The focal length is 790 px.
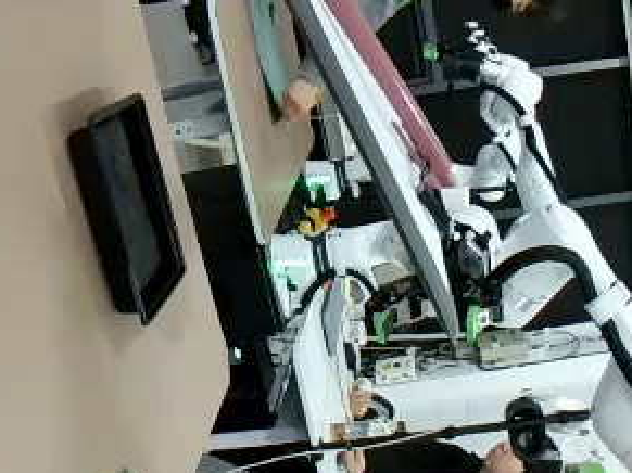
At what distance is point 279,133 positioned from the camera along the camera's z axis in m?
2.222

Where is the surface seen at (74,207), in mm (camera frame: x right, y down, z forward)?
(-200, -25, 634)

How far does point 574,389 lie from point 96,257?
4.441m

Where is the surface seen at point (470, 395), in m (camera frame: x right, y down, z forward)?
(0.938, 0.973, 4.680)

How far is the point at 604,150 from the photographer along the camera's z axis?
4626 millimetres

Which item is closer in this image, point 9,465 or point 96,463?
point 9,465

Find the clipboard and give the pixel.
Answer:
[316,22]

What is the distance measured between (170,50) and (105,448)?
2866 mm

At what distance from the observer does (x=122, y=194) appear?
71.5cm

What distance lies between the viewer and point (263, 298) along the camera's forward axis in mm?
1949

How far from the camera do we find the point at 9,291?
0.512 meters

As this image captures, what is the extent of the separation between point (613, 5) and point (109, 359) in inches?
172.11

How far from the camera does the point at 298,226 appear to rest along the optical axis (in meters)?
2.234

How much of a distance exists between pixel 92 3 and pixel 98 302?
28.9cm

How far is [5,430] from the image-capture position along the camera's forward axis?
1.556 ft

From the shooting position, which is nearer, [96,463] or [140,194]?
[96,463]

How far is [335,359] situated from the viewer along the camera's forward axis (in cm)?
241.7

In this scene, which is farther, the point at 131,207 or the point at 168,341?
the point at 168,341
